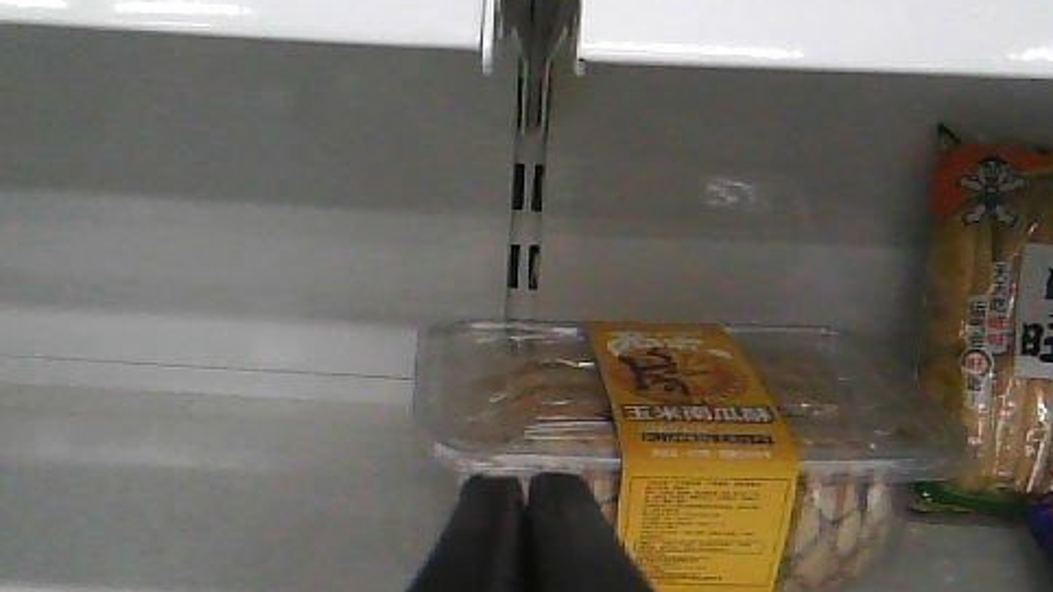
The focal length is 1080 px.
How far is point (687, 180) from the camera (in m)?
0.62
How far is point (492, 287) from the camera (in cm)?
64.3
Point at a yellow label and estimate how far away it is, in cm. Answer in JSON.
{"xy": [689, 453], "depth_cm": 43.6}
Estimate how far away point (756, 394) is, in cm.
48.0
